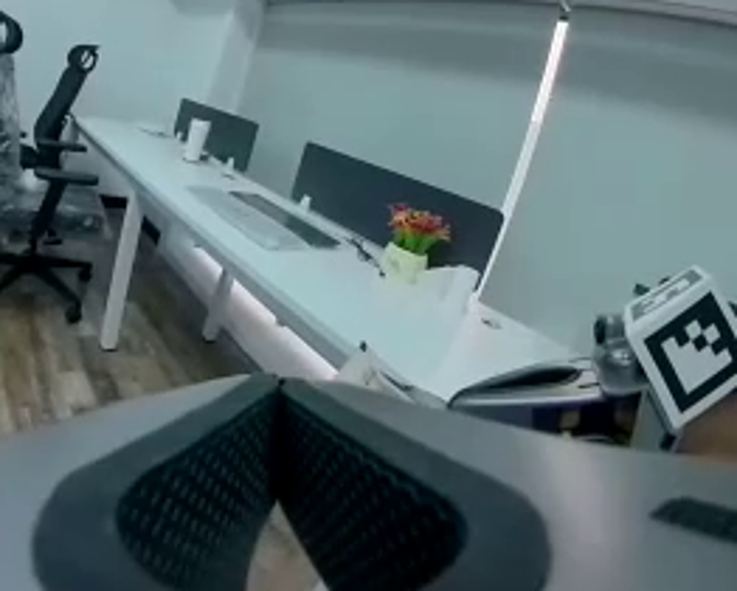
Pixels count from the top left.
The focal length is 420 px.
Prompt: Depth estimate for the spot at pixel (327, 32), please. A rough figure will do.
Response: Roughly 1.84 metres.

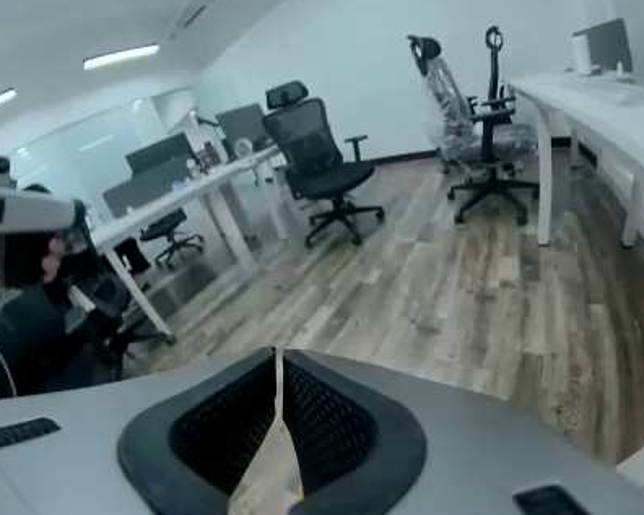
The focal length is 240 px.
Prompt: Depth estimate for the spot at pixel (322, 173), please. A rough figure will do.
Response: Roughly 1.79 metres.

